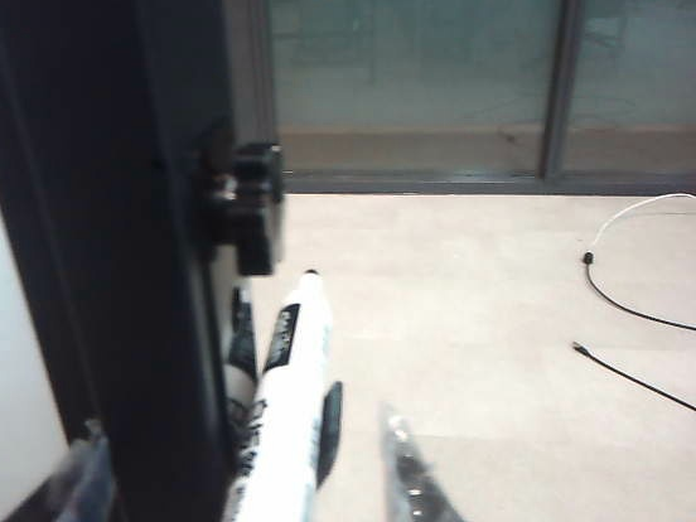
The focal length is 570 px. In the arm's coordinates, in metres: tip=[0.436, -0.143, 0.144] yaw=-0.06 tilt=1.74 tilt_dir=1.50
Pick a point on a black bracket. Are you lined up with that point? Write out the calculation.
Black bracket: at (250, 201)
Going straight down, the gripper lands at: (249, 476)
Gap right in the image ≈ 0.002 m
Gap up in the image ≈ 0.007 m
Image right, in the arm's axes = (cos(yaw), sin(yaw)) = (cos(-0.06), sin(-0.06)) = (0.998, -0.060)
Image up, in the arm's axes = (-sin(yaw), cos(yaw)) = (0.060, 0.998)
Move = gap right × image right + gap up × image up = 0.002 × (0.998, -0.060) + 0.007 × (0.060, 0.998) = (0.002, 0.007) m
Goal = tip + move = (0.436, -0.143) + (0.002, 0.007) = (0.438, -0.136) m
Distance to move = √(0.002² + 0.007²) = 0.007 m
Lined up (within 0.02 m)? 0.007 < 0.02, so yes
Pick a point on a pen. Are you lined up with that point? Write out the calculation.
Pen: at (283, 420)
Going straight down, the gripper lands at: (249, 476)
Gap right in the image ≈ 0.005 m
Gap up in the image ≈ 0.013 m
Image right, in the arm's axes = (cos(yaw), sin(yaw)) = (cos(-0.06), sin(-0.06)) = (0.998, -0.060)
Image up, in the arm's axes = (-sin(yaw), cos(yaw)) = (0.060, 0.998)
Move = gap right × image right + gap up × image up = 0.005 × (0.998, -0.060) + 0.013 × (0.060, 0.998) = (0.006, 0.013) m
Goal = tip + move = (0.436, -0.143) + (0.006, 0.013) = (0.442, -0.130) m
Distance to move = √(0.006² + 0.013²) = 0.014 m
Lined up (within 0.02 m)? 0.014 < 0.02, so yes
